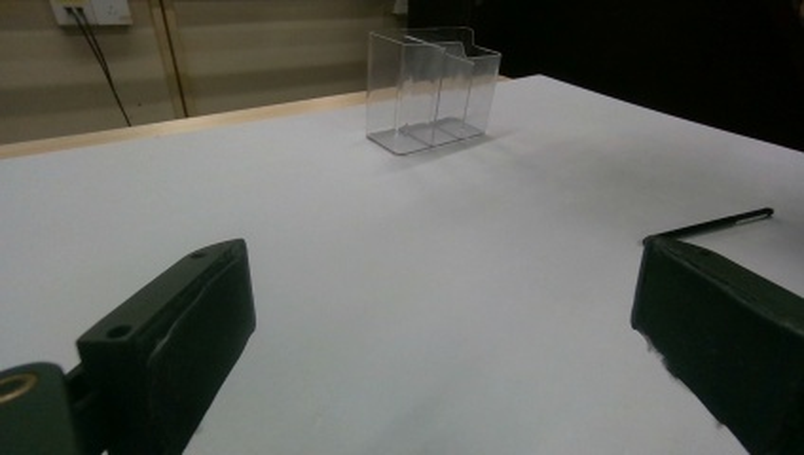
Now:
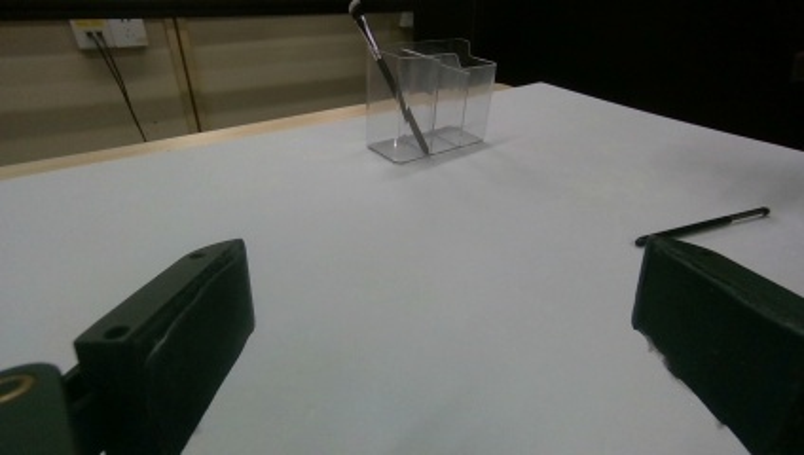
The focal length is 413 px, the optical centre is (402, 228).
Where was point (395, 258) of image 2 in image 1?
[399, 256]
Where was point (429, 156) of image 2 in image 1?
[430, 148]
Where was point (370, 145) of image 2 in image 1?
[370, 135]
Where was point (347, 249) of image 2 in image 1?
[349, 245]
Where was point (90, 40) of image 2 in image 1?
[69, 16]
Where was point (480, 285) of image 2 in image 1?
[488, 285]
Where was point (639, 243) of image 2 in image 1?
[644, 242]
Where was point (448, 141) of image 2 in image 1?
[449, 133]
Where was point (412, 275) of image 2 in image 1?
[417, 274]
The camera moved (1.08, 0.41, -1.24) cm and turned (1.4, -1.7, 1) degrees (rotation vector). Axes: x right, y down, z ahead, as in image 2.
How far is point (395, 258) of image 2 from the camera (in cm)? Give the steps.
Match in image 1: (399, 256)
Lens distortion: small
Corrected for the turn = (399, 256) rotated by (-1.4, 1.7, -1) degrees = (412, 266)
Parallax in x = 412 − 395 = 17 px
Pixels from centre = 412 − 402 = 10 px
Depth = (focal length × move right − pixels from centre × move ahead) ÷ parallax = (413 × 1.08 − 10 × (-1.24)) ÷ 17 = (446.04 − (-12.4)) ÷ 17 = 458.44 ÷ 17 = 27.0 cm
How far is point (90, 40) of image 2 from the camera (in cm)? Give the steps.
Match in image 1: (69, 16)
Lens distortion: small
Corrected for the turn = (69, 16) rotated by (-1.4, 1.7, -1) degrees = (89, 39)
Parallax in x = 89 − 90 = -1 px, too small to triangulate
Depth ≈ 112.0 cm
